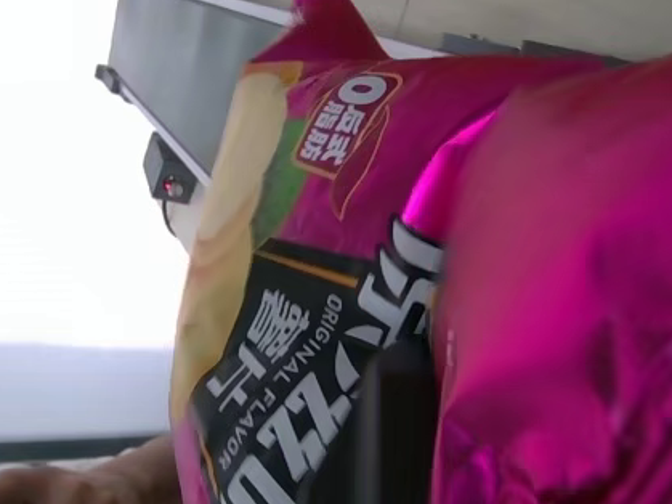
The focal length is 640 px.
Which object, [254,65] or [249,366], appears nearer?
[249,366]

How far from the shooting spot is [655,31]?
20.9 centimetres

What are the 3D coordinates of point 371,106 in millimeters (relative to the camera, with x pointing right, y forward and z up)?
(6, 113, 26)

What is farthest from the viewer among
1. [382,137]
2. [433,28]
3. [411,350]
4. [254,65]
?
[433,28]

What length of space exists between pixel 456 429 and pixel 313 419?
1.55 inches

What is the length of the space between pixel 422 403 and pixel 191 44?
44.6cm

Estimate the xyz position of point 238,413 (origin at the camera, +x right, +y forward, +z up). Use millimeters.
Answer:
(-18, 112, -29)

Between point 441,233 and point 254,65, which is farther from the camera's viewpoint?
point 254,65

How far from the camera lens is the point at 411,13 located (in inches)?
13.08

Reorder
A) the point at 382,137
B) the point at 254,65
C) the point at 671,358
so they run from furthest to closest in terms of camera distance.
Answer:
the point at 254,65 → the point at 382,137 → the point at 671,358

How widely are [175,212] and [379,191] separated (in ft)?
1.965

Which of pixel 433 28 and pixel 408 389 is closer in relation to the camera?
pixel 408 389

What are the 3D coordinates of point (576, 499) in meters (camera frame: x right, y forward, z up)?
(0.023, 0.056, -0.024)

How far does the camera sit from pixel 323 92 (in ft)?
0.417

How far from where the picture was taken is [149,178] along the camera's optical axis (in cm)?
66.2

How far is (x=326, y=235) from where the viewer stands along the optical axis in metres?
0.111

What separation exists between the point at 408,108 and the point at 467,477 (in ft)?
0.213

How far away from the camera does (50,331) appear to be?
39.18 inches

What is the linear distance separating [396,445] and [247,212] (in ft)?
0.250

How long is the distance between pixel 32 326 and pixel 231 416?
98.1 cm

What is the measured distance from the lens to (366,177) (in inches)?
4.21

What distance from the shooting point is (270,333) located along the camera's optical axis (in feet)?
0.375

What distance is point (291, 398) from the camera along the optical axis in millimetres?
104
